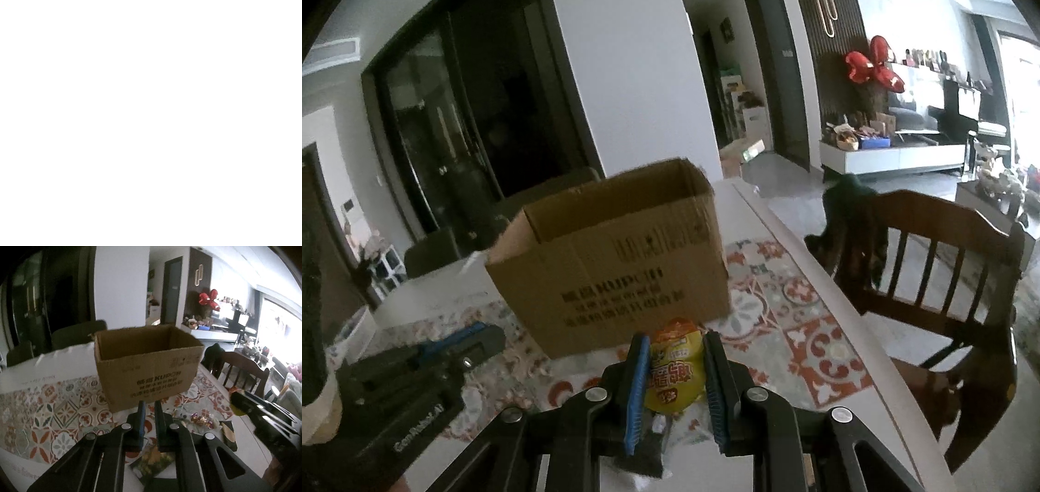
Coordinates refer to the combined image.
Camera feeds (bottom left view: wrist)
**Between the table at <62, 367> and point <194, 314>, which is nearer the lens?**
The table at <62, 367>.

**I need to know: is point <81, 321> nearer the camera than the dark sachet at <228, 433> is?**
No.

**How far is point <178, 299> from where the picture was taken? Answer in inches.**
87 in.

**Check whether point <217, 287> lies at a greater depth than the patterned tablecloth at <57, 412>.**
Yes.

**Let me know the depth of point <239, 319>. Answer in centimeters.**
242 cm.

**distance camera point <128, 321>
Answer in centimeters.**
128 cm.

